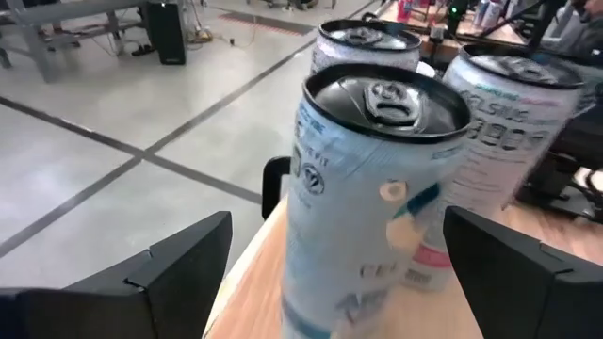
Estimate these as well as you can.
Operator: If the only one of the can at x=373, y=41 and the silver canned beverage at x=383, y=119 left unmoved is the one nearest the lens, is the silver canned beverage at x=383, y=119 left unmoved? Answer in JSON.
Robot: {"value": "yes"}
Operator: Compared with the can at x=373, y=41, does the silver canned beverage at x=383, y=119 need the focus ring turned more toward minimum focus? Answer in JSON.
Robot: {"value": "yes"}
